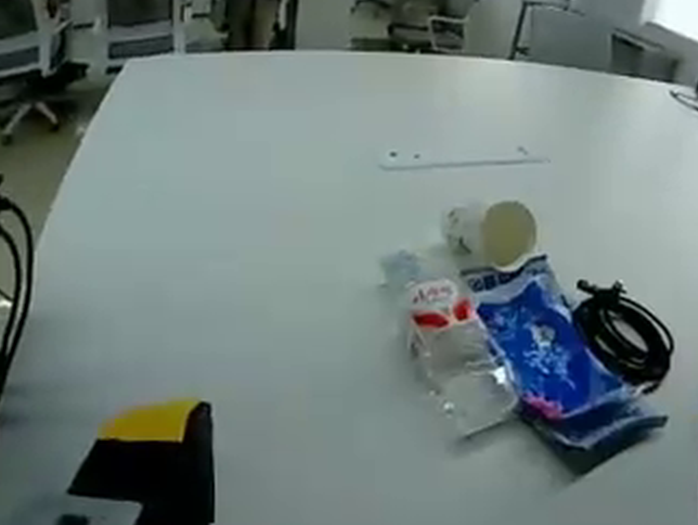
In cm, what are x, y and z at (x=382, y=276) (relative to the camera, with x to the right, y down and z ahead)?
(3.2, 1.4, 44.4)

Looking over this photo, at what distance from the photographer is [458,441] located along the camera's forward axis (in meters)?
0.310

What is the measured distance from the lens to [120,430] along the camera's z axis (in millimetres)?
97

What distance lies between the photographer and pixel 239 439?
0.305m

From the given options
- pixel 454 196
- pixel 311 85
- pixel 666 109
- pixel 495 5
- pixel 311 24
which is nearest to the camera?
pixel 454 196

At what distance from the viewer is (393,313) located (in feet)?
1.341

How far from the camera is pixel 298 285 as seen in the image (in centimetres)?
42.8

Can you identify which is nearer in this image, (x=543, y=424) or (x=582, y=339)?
(x=543, y=424)

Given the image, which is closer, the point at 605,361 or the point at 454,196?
the point at 605,361

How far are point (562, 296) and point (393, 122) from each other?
0.444 metres

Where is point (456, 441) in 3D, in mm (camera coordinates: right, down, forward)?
(72, 132, 310)

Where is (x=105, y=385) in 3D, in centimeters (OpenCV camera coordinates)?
(-20.0, 10.1, 32.3)

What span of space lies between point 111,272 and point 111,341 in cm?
9.0

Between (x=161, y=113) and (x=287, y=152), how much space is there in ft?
0.864

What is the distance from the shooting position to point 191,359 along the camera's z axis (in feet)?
1.163

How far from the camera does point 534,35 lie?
1.619 metres

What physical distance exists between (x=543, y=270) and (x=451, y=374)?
16.7 cm

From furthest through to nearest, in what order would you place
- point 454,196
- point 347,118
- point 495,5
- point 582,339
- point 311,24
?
point 495,5
point 311,24
point 347,118
point 454,196
point 582,339

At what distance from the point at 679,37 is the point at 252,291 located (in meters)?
2.961

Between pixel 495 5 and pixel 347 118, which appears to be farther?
pixel 495 5

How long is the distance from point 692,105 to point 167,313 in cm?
166.9

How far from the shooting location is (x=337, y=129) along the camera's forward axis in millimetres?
700

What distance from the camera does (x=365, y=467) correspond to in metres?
0.294
